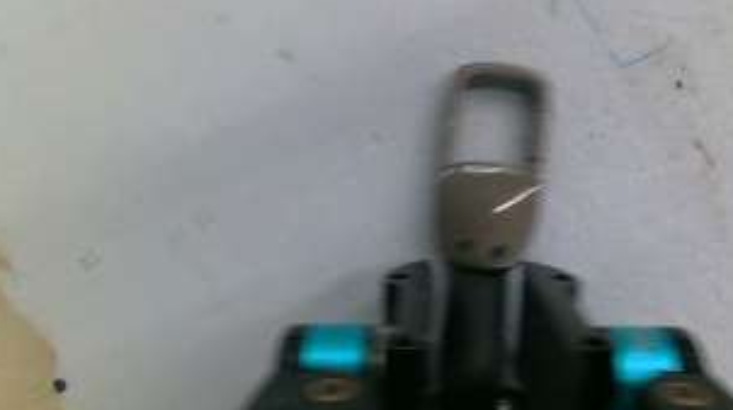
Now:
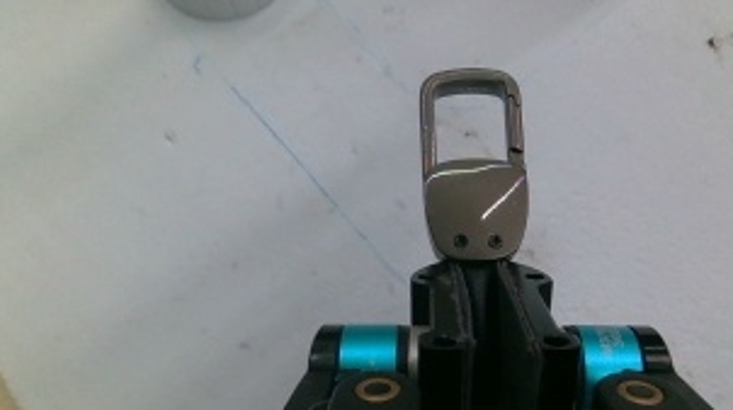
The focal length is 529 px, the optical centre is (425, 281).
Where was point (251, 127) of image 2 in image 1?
out of view
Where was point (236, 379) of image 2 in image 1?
[263, 108]
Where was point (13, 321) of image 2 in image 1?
out of view
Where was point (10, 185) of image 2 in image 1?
out of view
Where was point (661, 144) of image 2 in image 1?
out of view
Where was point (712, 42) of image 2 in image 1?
out of view
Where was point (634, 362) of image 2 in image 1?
on the gripper
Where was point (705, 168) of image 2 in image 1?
out of view
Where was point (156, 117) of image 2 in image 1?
out of view
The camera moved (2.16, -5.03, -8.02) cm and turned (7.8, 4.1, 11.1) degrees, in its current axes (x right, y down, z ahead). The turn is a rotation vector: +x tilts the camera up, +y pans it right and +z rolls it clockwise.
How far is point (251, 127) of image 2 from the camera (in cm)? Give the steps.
In image 1: out of view, so can't triangulate
Depth by eye ≈ 21.3 cm
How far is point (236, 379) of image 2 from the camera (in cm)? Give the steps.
In image 1: (263, 108)
Lens distortion: small
Without the rotation = (263, 108) rotated by (-7.8, -4.1, -11.1) degrees = (203, 218)
Disparity in y = 218 - 379 = -161 px
Pixels from centre = 218 - 281 = -63 px
Depth = (focal length · move down - pixels from centre · move ahead) / disparity = (529 · (-5.03) - (-63) · (-8.02)) / (-161) = (-2660.87 - 505.26) / (-161) = -3166.13 / (-161) = 19.7 cm
